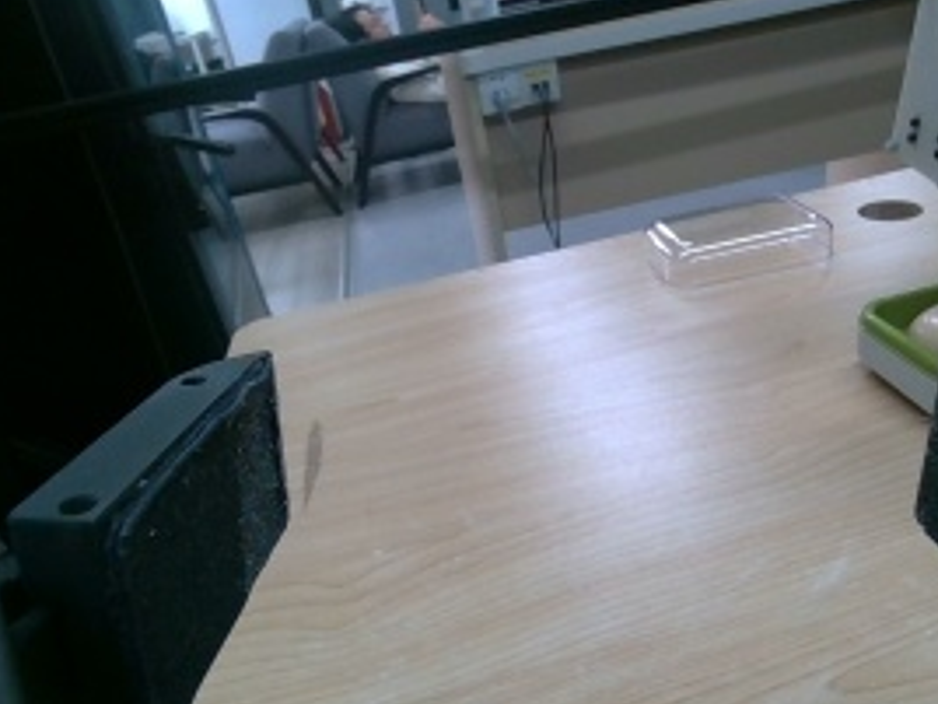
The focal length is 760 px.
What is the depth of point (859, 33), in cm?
153.1
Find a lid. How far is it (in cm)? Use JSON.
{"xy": [740, 239], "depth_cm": 57.5}
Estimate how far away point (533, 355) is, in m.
0.508
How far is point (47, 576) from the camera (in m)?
0.064
